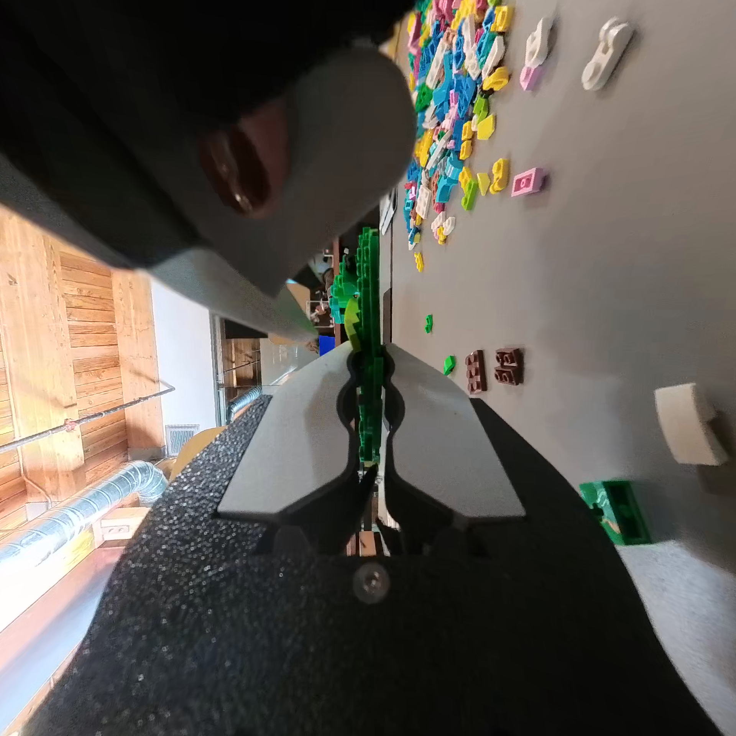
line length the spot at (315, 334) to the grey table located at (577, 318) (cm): 9.0
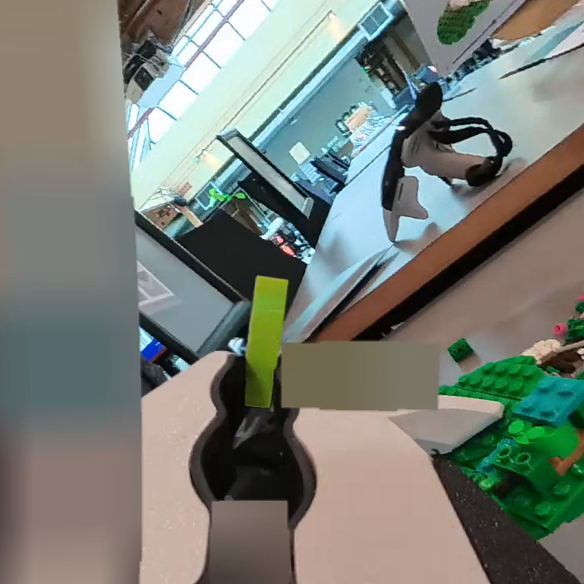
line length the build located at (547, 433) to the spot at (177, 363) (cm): 101.1
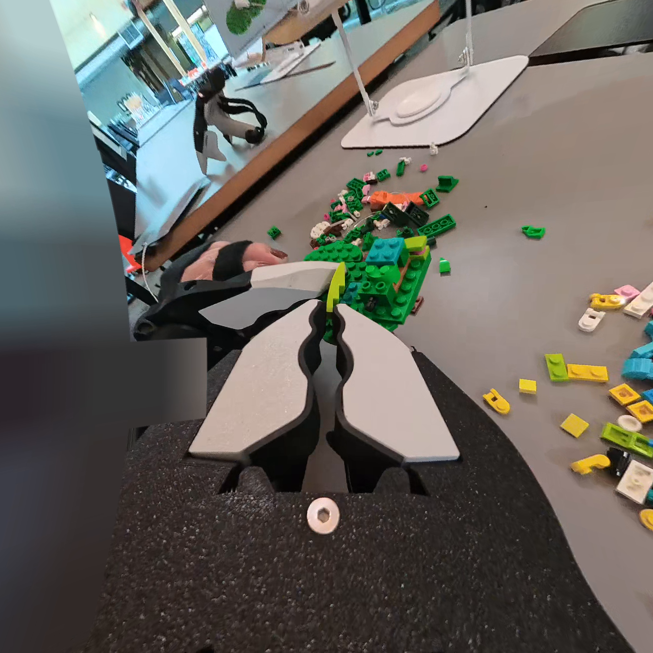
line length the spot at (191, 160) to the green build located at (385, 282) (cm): 88.0
